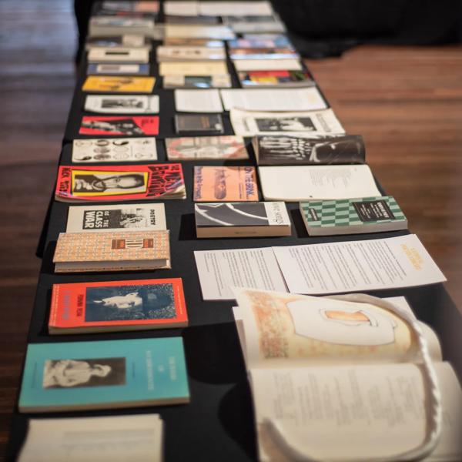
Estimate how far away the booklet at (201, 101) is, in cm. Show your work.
Edge pixels: (174, 101), (221, 101)
Physical size ≈ 16.4 cm
Apparent size = 221 - 174 = 47 px
Focal length ≈ 660 px
Distance from the camera = focal length · physical size / apparent size = 660 · 16.4 / 47 = 230.3 cm
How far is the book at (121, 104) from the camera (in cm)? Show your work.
Edge pixels: (84, 104), (159, 104)
Physical size ≈ 25.9 cm
Apparent size = 159 - 84 = 75 px
Distance from the camera = focal length · physical size / apparent size = 660 · 25.9 / 75 = 227.9 cm
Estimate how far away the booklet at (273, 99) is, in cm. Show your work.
Edge pixels: (222, 101), (323, 98)
Physical size ≈ 35.9 cm
Apparent size = √((323 - 222)² + (101 - 98)²) = 101 px
Distance from the camera = focal length · physical size / apparent size = 660 · 35.9 / 101 = 234.6 cm
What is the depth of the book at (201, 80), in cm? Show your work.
Edge pixels: (162, 82), (231, 81)
Physical size ≈ 25.5 cm
Apparent size = √((231 - 162)² + (82 - 81)²) = 69 px
Distance from the camera = focal length · physical size / apparent size = 660 · 25.5 / 69 = 243.9 cm
